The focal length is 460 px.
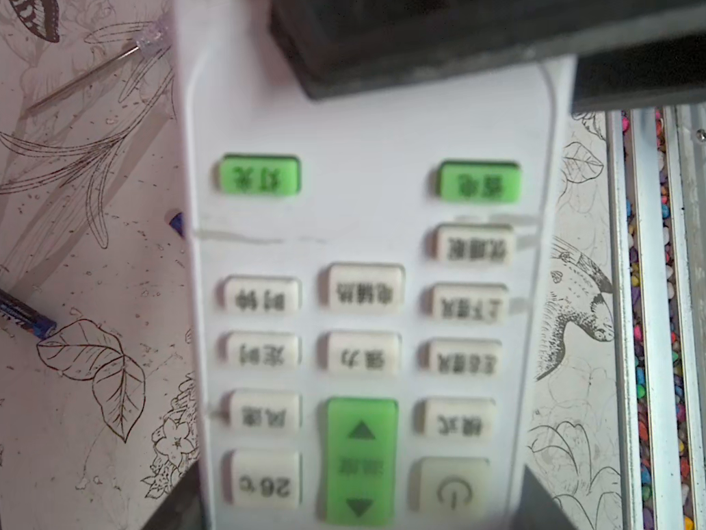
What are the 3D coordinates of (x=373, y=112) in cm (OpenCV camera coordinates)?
(0.3, -1.9, 5.9)

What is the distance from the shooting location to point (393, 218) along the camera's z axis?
0.063 meters

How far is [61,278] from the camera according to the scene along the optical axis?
253 mm

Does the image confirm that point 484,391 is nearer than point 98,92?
Yes

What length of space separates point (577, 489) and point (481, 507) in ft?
0.870

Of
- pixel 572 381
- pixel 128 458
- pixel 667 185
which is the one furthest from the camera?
pixel 667 185

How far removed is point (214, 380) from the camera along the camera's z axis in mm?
73

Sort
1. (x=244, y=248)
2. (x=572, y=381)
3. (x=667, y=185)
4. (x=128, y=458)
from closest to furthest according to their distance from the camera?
(x=244, y=248), (x=128, y=458), (x=572, y=381), (x=667, y=185)

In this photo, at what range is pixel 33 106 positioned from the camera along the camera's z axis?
0.260 meters

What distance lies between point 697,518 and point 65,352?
393 millimetres

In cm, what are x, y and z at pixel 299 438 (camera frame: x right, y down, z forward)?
(-0.8, 2.5, 7.4)

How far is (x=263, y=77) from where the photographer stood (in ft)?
0.194

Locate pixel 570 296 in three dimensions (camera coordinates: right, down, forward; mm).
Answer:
(146, 19, 312)

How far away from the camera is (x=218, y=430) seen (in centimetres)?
7.5

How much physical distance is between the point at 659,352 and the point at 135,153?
360mm

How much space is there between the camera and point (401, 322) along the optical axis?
0.068 m

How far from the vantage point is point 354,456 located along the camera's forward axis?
2.93 inches

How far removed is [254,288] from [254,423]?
2.1 cm

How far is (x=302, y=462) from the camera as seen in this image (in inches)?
2.97

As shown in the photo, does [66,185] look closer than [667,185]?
Yes

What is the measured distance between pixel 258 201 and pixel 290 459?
0.127 ft
